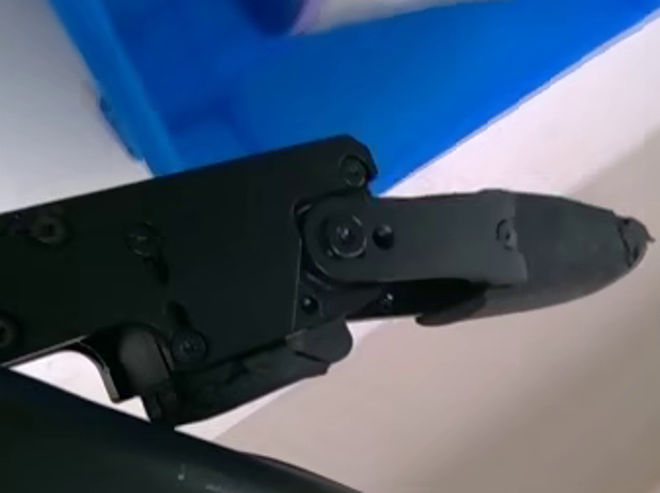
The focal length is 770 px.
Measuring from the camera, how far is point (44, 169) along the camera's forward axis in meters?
0.282

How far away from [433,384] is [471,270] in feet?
1.844

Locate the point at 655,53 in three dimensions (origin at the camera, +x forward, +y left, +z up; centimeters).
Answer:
(51.0, -21.7, 12.9)

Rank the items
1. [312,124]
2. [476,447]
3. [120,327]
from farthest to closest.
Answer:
[476,447]
[312,124]
[120,327]

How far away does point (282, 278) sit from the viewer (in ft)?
0.282

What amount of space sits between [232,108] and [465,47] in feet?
0.300

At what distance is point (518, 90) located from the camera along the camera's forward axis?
298mm

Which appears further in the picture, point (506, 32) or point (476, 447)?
point (476, 447)

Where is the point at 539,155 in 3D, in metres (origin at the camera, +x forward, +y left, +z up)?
(0.534, -0.146, 0.063)

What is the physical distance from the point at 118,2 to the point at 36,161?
2.47 inches

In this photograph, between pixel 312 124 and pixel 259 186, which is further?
pixel 312 124

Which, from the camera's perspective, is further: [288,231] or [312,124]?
[312,124]

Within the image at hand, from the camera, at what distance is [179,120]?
0.292 meters

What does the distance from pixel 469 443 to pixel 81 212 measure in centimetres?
60.3

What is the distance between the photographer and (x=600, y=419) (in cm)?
63.5

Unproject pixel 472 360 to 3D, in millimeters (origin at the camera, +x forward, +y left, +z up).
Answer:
(645, -122, -98)

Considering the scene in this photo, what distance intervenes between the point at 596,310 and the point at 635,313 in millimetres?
35

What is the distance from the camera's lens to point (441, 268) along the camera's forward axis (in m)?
0.095

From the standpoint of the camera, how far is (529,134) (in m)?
0.498

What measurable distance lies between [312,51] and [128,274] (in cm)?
23.6

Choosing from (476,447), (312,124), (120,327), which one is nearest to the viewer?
(120,327)

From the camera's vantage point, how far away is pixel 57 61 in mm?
252

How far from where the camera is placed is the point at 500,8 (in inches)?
11.98
